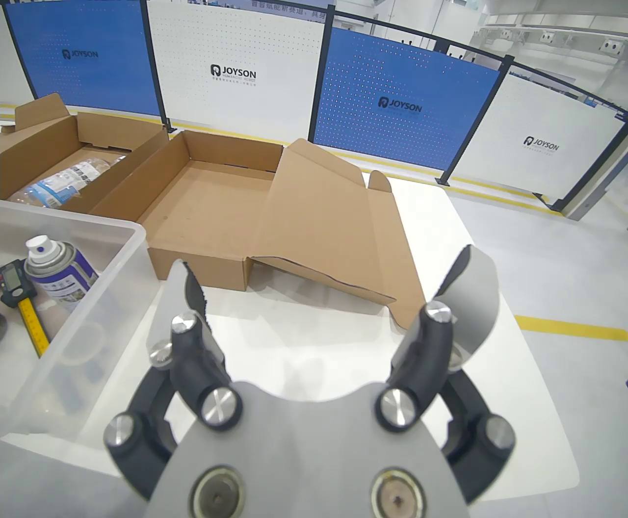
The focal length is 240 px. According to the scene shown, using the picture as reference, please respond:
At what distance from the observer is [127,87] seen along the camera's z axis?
84.44 inches

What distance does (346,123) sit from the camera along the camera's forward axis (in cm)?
227.6

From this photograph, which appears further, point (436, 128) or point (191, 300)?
point (436, 128)

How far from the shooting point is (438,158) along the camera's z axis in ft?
7.924

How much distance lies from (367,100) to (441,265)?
86.70 inches

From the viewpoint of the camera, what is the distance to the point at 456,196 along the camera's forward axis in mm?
2322

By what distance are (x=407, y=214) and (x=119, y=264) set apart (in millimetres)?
493

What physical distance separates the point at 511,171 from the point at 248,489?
328.3 cm

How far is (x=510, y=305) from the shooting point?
1.432m

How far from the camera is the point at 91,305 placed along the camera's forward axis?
18.3cm

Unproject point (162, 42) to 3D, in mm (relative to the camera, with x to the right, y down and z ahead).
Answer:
(-1304, -1789, 1875)

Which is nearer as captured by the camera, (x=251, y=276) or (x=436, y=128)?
(x=251, y=276)

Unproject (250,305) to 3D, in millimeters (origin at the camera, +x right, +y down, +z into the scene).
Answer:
(-82, 74, 307)

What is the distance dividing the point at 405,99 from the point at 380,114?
245 mm

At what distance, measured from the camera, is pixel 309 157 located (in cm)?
50.2

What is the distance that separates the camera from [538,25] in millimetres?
2172

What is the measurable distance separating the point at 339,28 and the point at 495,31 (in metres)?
1.988

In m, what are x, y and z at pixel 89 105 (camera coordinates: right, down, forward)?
(-2.388, -1.536, 2.287)

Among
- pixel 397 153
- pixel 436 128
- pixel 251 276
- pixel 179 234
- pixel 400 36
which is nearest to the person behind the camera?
pixel 251 276

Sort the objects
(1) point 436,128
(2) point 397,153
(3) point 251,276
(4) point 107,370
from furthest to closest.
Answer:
1. (2) point 397,153
2. (1) point 436,128
3. (3) point 251,276
4. (4) point 107,370

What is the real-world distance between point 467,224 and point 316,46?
1.957m

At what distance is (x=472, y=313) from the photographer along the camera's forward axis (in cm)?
7.4
